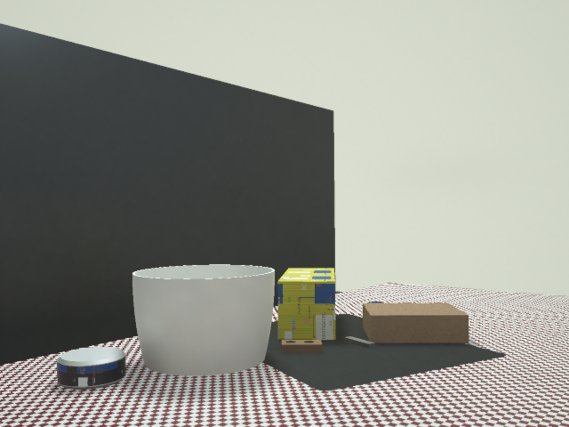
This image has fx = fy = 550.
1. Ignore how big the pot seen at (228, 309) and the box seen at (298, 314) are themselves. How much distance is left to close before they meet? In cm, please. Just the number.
5.9
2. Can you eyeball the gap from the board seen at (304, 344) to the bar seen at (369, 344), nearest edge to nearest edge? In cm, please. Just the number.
5.7
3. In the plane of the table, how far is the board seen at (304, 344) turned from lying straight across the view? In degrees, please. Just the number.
1
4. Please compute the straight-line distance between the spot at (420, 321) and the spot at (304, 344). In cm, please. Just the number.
20.3
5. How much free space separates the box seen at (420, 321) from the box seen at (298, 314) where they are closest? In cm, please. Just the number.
5.2
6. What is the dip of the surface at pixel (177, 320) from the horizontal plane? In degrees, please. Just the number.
85
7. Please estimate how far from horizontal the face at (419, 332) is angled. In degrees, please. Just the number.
90
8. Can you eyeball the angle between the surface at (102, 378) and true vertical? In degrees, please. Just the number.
0
